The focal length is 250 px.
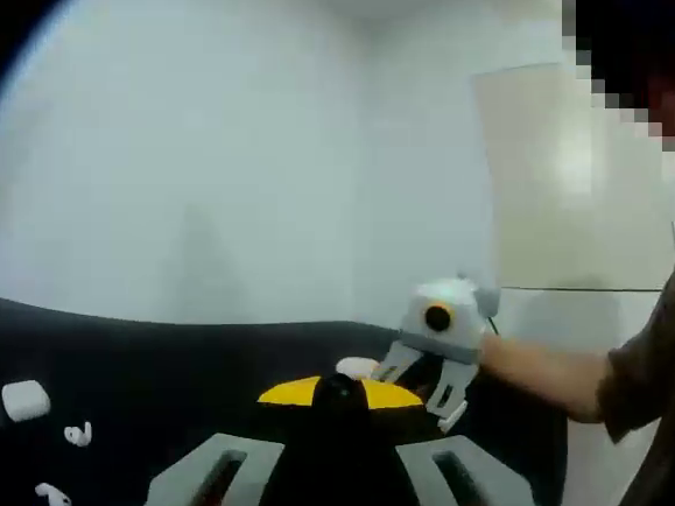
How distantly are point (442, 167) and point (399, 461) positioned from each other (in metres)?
0.775

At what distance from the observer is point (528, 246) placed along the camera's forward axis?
1.584ft

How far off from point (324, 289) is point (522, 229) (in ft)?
2.066

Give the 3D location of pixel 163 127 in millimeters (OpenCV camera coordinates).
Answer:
(-460, -341, 471)

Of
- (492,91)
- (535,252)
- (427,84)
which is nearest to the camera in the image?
(535,252)

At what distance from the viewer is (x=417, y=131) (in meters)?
0.751

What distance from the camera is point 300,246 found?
2.473 feet

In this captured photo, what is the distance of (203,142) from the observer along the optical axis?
55.3 cm

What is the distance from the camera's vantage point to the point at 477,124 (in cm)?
59.7

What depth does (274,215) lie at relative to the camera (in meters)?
0.698

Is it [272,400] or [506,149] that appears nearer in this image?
[272,400]

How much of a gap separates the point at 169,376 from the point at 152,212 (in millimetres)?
433

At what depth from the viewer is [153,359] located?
0.246 m

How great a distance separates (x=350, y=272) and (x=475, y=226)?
458 millimetres

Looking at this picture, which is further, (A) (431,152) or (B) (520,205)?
(A) (431,152)

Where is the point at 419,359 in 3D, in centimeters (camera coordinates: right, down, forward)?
(7.6, 9.9, 20.6)

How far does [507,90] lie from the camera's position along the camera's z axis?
51.0 cm
